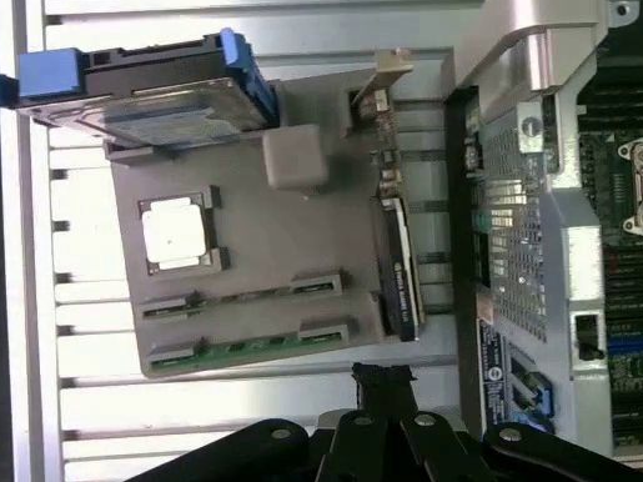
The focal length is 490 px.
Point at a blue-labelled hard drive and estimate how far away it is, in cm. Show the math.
Position in the image: (182, 95)
Endpoints: (20, 111), (264, 81)
Apparent size = √((264 - 20)² + (111 - 81)²) = 246 px
Actual size ≈ 12.0 cm
Depth = focal length × actual size / apparent size = 490 × 12.0 / 246 = 23.9 cm
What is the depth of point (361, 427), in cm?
10.3
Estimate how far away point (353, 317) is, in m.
0.367
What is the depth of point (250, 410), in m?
0.374
